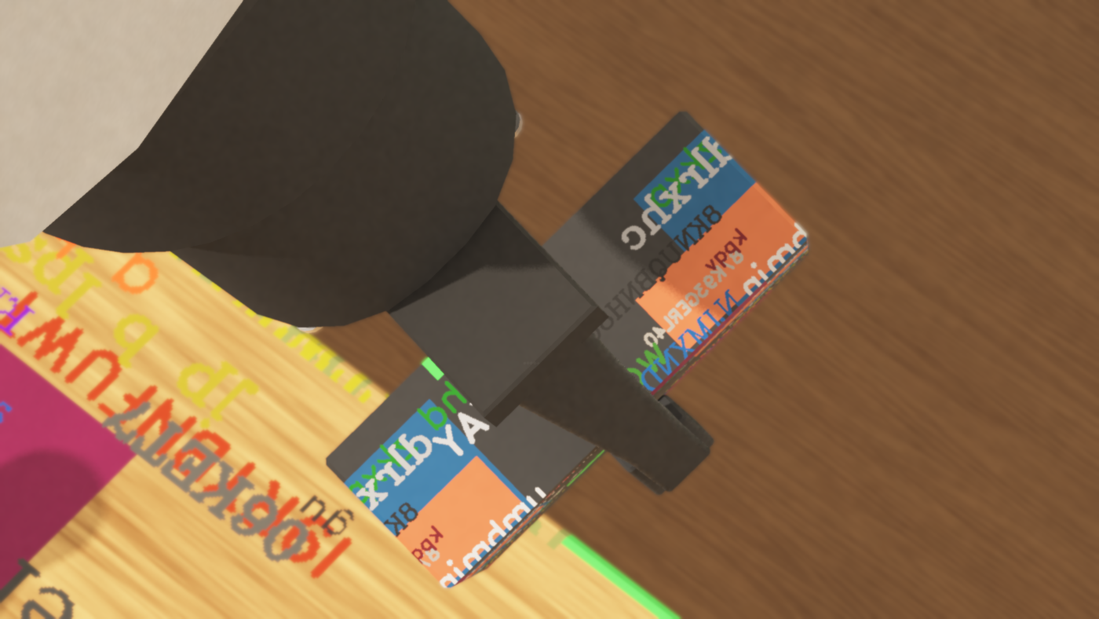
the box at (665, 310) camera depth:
64.2 centimetres
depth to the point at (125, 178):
49.1 centimetres
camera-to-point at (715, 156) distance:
64.2 centimetres
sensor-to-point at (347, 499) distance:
104.5 centimetres
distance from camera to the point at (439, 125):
54.2 centimetres
